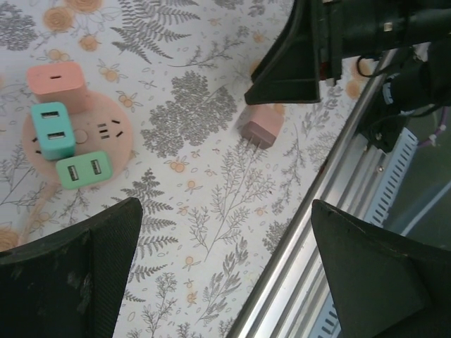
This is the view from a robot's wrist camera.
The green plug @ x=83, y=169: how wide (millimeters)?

25

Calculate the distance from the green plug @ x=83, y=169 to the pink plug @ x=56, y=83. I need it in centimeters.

7.7

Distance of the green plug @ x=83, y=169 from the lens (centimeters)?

22.6

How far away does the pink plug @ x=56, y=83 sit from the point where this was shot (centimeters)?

23.0

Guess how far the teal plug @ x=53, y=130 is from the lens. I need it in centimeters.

22.3

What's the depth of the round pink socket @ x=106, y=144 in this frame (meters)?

0.281

